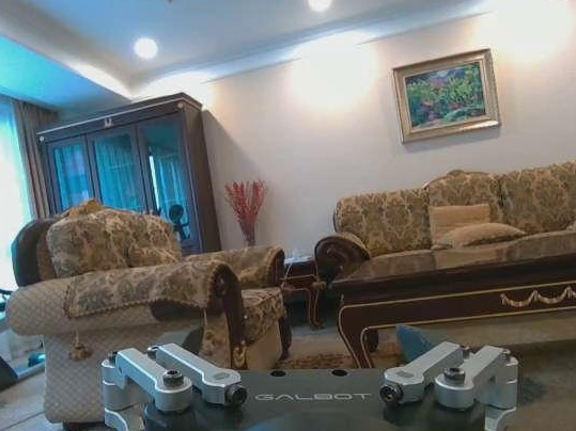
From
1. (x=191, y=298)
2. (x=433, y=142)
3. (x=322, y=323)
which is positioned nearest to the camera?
(x=191, y=298)

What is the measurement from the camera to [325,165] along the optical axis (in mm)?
3906

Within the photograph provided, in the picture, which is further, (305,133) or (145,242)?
(305,133)

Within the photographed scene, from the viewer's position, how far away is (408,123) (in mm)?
3760

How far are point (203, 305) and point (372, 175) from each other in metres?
2.646

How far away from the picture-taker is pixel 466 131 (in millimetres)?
3662

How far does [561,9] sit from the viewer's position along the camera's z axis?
139.25 inches

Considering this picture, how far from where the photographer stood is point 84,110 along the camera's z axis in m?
4.456

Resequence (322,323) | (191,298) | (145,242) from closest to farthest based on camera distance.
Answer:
(191,298), (145,242), (322,323)

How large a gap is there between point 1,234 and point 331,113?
3.168 meters

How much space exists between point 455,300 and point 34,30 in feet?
11.013

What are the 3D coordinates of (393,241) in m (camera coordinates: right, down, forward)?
(0.850, 0.214, 3.407)

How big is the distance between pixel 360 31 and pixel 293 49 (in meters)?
0.620

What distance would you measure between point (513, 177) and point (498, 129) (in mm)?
518

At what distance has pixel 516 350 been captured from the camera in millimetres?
2062

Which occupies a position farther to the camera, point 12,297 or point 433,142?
point 433,142

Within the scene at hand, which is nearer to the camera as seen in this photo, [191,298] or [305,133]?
[191,298]

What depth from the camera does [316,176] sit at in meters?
3.919

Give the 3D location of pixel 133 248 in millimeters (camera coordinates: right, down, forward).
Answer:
(-777, 165, 2103)

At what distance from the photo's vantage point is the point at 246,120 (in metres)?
4.076

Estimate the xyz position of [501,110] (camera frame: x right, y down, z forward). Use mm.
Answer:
(1789, -877, 3611)

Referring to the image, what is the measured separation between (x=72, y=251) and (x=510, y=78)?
3561 millimetres

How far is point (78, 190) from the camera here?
4.062 m
